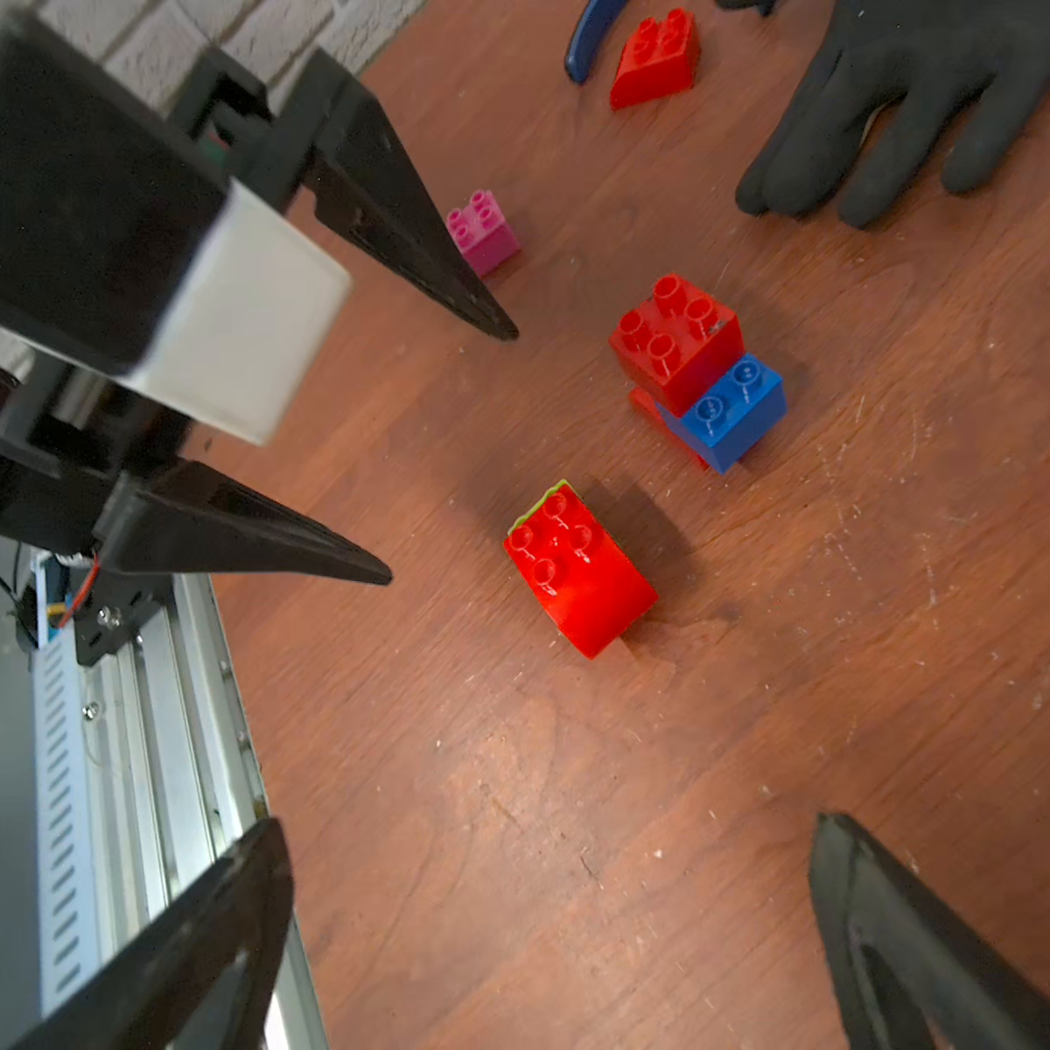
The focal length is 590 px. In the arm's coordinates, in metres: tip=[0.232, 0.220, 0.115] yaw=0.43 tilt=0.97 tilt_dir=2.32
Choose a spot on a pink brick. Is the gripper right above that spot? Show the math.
Pink brick: pixel (483, 233)
Where the gripper would land: (700, 834)
Error right in the image ≈ -0.085 m
Error up in the image ≈ 0.265 m
Image right, in the arm's axes = (cos(yaw), sin(yaw)) = (cos(0.43), sin(0.43)) = (0.909, 0.417)
Image up, in the arm's axes = (-sin(yaw), cos(yaw)) = (-0.417, 0.909)
Move = error right × image right + error up × image up = -0.085 × (0.909, 0.417) + 0.265 × (-0.417, 0.909) = (-0.188, 0.205) m
New position = tip + move = (0.232, 0.220) + (-0.188, 0.205) = (0.044, 0.425) m
Length of the move = √((-0.188)² + 0.205²) = 0.278 m
Lined up (within 0.02 m)? 0.278 ≥ 0.02, so no
